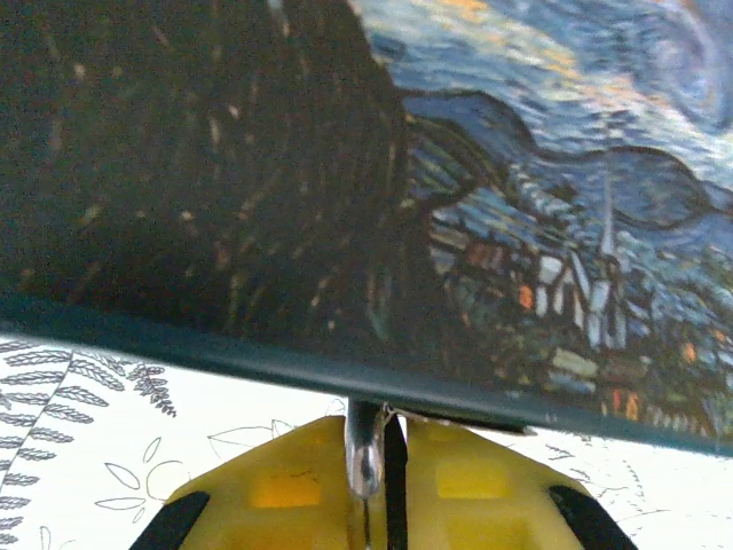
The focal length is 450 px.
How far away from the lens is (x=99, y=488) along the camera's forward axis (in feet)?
0.35

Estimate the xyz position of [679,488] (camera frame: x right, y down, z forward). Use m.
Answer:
(0.149, 0.103, 0.213)

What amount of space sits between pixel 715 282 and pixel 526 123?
44 mm

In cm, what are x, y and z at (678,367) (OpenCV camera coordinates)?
(4.6, 1.4, 6.6)

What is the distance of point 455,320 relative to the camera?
5.1cm

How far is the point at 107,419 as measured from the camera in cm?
11.0

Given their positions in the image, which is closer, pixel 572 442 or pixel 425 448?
pixel 425 448

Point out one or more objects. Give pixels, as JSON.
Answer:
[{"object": "thin silvery metal rod", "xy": [364, 430]}]

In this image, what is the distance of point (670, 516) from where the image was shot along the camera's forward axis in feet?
0.68

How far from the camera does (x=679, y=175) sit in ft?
0.24

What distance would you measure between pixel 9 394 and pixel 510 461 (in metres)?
0.11

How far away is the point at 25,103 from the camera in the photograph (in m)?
0.04

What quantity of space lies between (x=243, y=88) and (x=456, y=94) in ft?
0.09

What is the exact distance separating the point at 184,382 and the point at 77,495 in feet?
0.11

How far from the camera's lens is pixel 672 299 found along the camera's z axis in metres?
0.07

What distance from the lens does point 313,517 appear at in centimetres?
5.8

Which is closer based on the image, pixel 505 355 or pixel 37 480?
pixel 505 355

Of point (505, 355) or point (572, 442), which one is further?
point (572, 442)
